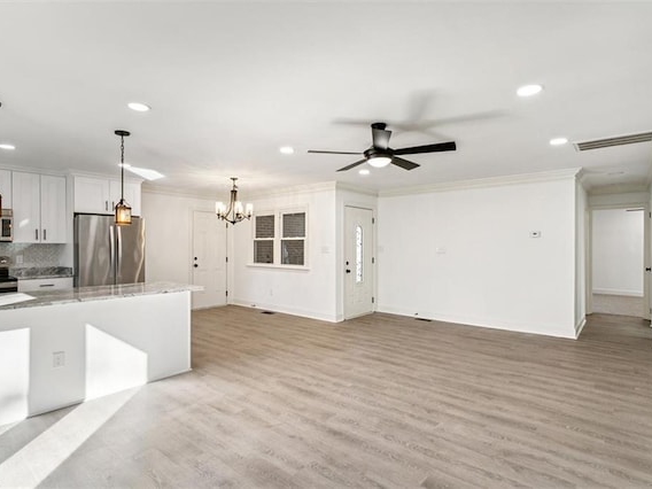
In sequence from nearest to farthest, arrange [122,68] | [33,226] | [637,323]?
[122,68] < [33,226] < [637,323]

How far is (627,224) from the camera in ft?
32.4

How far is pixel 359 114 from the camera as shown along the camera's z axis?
324cm

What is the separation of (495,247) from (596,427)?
3.70m

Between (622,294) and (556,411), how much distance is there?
9.03 m

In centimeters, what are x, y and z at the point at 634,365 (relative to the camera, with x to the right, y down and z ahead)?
(359, 141, 429)

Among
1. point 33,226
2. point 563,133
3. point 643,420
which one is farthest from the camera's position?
point 33,226

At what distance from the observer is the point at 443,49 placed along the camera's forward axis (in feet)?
7.16

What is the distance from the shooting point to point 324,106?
3.06 metres

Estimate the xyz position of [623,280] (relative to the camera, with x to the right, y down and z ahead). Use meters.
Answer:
(8.02, 0.97, 9.90)

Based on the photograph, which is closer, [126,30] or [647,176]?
[126,30]

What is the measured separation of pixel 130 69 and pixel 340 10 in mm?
1498

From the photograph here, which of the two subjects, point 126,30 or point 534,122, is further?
point 534,122

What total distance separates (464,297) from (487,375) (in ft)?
8.82

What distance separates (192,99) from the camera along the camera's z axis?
292 cm

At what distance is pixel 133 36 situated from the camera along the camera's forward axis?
6.70ft

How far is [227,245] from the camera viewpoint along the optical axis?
8.49m

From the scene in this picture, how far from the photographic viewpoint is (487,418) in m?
2.98

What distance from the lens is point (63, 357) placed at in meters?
3.18

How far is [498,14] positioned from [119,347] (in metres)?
3.94

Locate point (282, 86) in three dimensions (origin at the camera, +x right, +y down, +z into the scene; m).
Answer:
(-0.32, -1.16, 2.69)

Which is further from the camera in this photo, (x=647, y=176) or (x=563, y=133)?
(x=647, y=176)

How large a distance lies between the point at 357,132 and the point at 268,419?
9.07 ft
